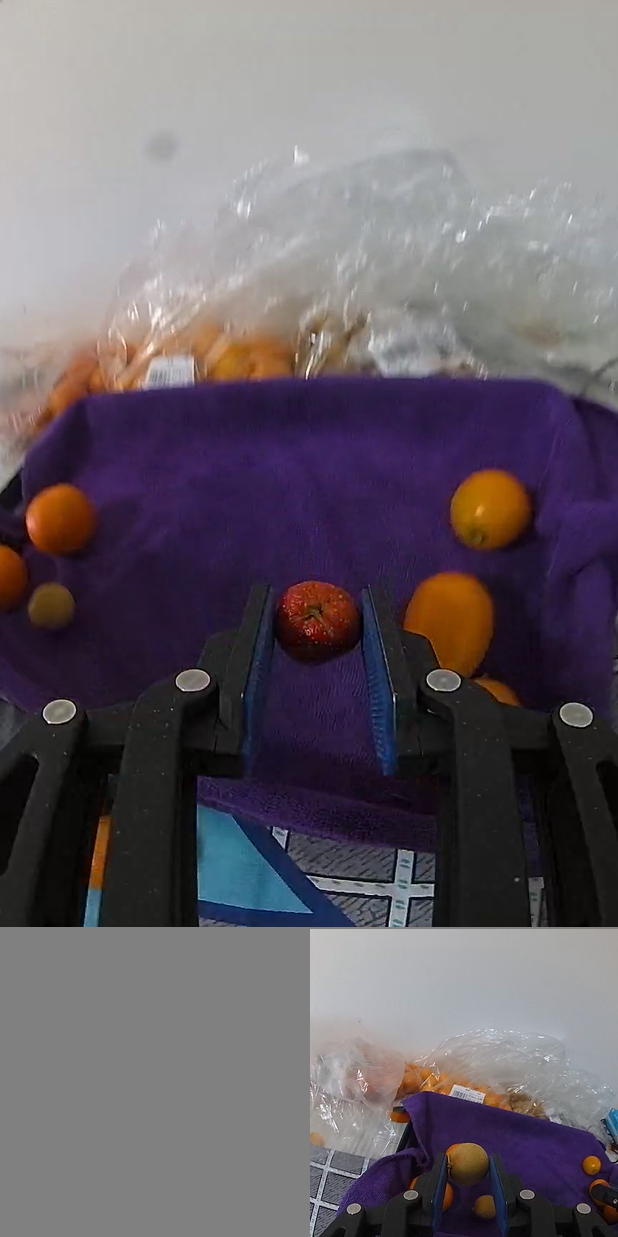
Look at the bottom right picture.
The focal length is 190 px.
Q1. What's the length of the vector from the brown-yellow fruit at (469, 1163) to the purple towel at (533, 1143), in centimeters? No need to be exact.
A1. 22 centimeters

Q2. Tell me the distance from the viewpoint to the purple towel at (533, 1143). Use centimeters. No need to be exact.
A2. 28 centimeters

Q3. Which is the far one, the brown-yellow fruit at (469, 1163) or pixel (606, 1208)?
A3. Pixel (606, 1208)

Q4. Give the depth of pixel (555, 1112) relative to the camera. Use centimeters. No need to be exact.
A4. 33 centimeters

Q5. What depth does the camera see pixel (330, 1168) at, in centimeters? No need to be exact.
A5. 15 centimeters

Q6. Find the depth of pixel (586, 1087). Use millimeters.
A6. 366 millimeters

